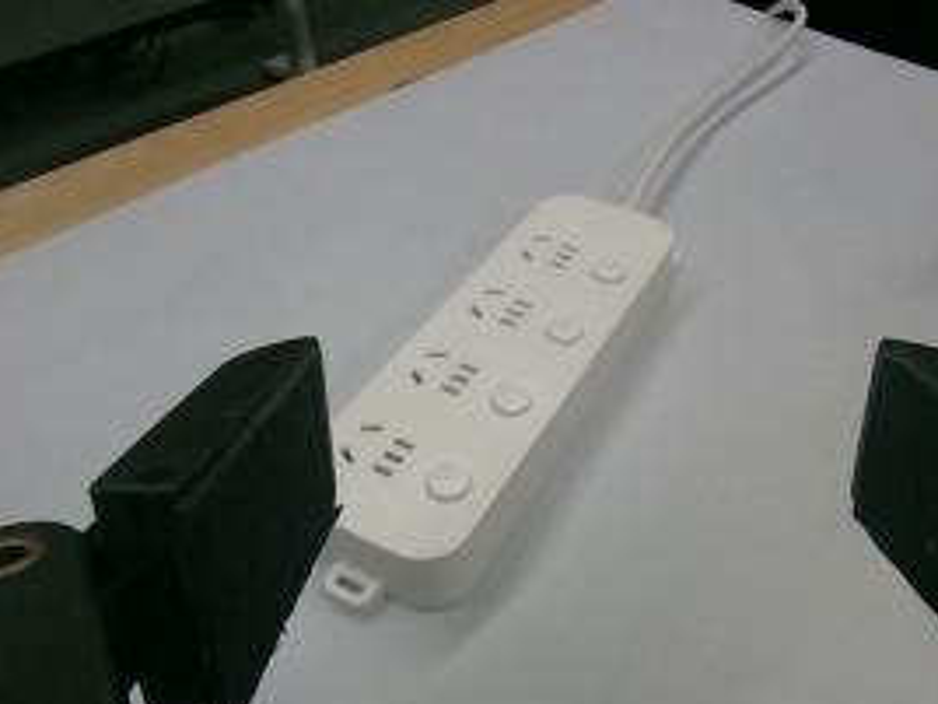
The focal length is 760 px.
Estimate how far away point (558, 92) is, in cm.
50.8
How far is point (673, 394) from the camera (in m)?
0.324
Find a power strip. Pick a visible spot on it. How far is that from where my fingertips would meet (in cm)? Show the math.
Where the fingertips would meet: at (576, 387), depth ≈ 10.8 cm
Power strip: at (453, 432), depth ≈ 26.9 cm
Forward = object depth − fingertip depth = 26.9 − 10.8 = 16.1 cm
Right of the fingertips ≈ -3.6 cm
Down from the fingertips ≈ 0.9 cm
Total distance = √(forward² + right² + down²) = √(16.1² + (-3.6)² + 0.9²) = 16.5 cm
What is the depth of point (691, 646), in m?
0.249
